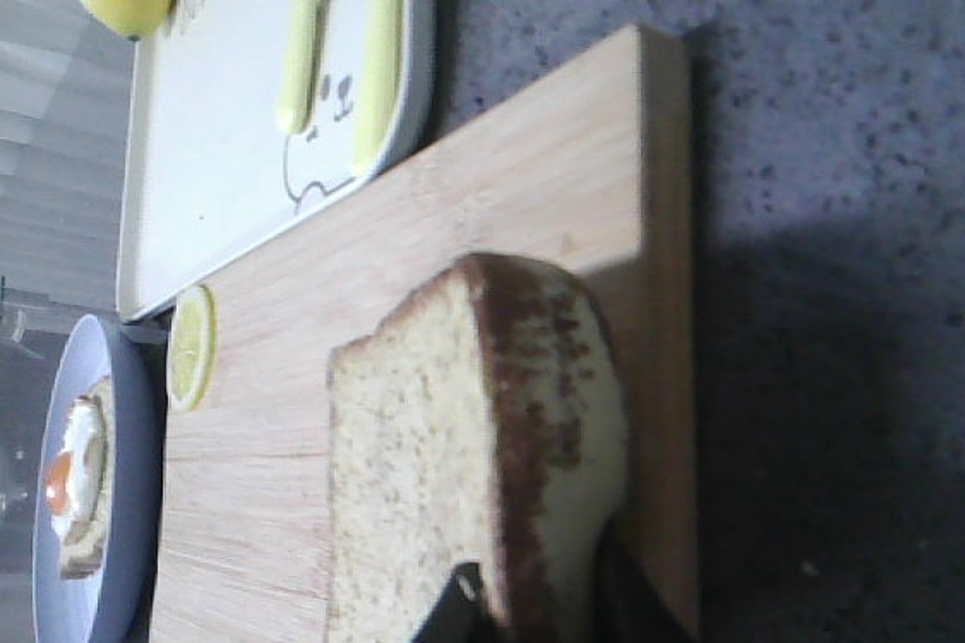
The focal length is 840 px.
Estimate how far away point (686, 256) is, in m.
0.18
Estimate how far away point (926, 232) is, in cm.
14.2
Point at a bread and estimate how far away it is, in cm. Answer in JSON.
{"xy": [479, 419], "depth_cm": 10.9}
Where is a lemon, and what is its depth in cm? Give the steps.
Location: (189, 359)
Edge pixels: (185, 409), (196, 286)
Size in pixels = sqrt((196 - 185)**2 + (409 - 286)**2) = 123 px
True size ~ 5.7 cm
Distance = focal length * true size / size in pixels = 840 * 5.7 / 123 = 38.9 cm
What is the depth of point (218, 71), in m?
0.46
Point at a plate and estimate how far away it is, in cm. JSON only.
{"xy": [95, 621], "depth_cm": 45.3}
